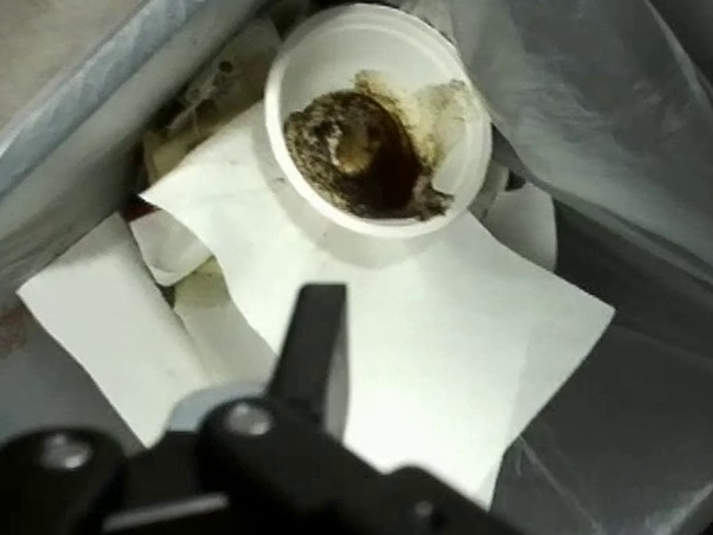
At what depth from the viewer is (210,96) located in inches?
25.59

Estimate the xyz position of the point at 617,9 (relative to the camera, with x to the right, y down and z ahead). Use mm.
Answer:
(125, -123, 474)

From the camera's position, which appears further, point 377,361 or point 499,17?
point 377,361

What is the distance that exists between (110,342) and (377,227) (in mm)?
173

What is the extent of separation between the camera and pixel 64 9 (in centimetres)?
93.7

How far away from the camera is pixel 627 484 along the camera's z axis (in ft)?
1.898

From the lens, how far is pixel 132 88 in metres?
0.476

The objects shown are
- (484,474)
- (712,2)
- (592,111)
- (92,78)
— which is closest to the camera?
(92,78)

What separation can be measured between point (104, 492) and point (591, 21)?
42.1cm

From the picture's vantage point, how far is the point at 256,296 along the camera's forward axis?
615 millimetres

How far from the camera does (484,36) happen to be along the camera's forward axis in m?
0.521

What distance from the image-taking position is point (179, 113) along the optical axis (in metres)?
0.645

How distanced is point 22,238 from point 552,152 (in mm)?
277

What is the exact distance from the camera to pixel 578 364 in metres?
0.638

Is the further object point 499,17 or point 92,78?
point 499,17

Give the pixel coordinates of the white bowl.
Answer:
[457, 78]

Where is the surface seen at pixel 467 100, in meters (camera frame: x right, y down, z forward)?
(0.073, -0.109, 0.660)
